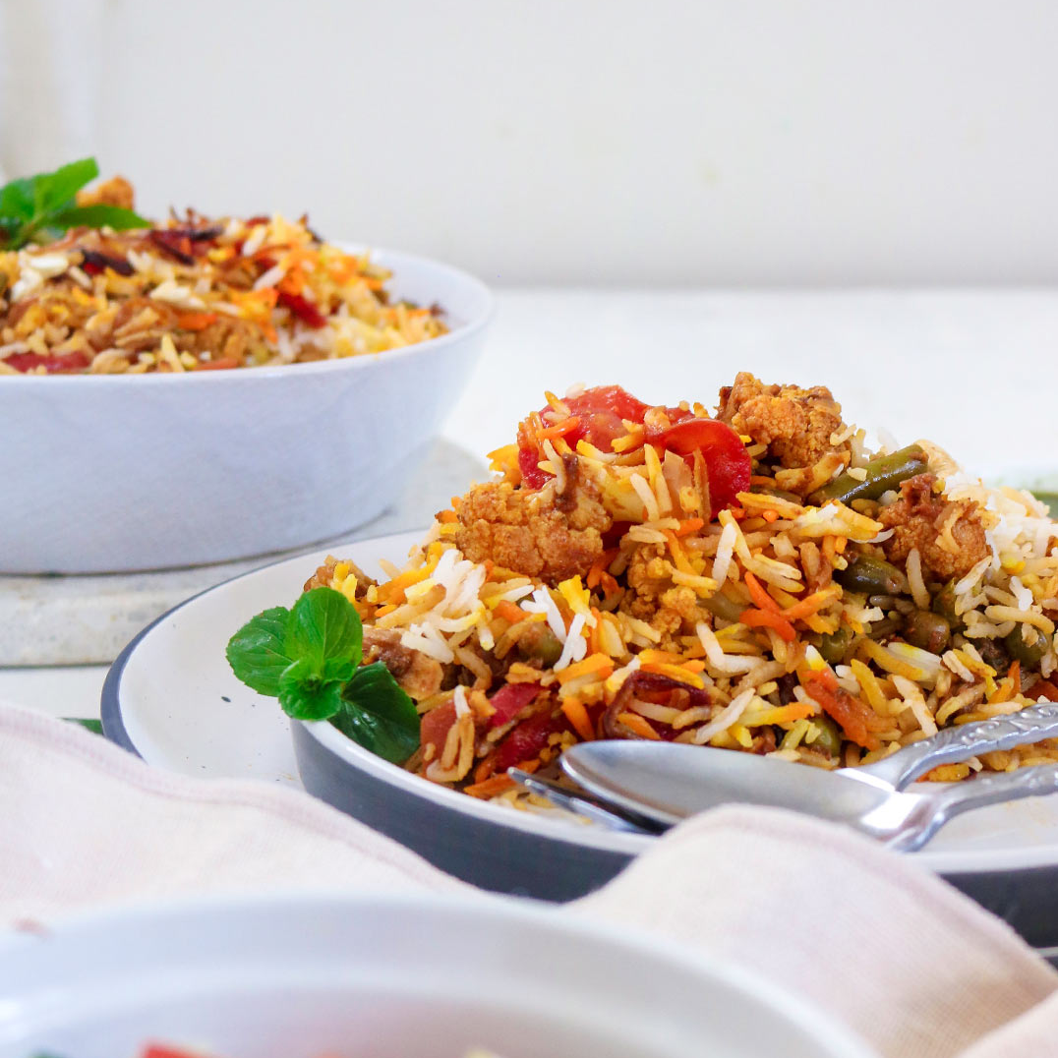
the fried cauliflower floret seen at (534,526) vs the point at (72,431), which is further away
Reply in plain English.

For the fried cauliflower floret seen at (534,526) versus the point at (72,431), the deeper object is the point at (72,431).

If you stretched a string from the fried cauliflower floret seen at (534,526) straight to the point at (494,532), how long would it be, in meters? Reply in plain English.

Between the fried cauliflower floret seen at (534,526) and the point at (494,532), the distance is 0.010 m.

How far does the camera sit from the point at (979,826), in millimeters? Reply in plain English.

The point at (979,826) sits 534 mm from the camera.

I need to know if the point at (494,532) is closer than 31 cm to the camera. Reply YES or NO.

NO

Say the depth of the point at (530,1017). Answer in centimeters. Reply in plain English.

The distance between the lens and the point at (530,1017) is 35.1 cm.

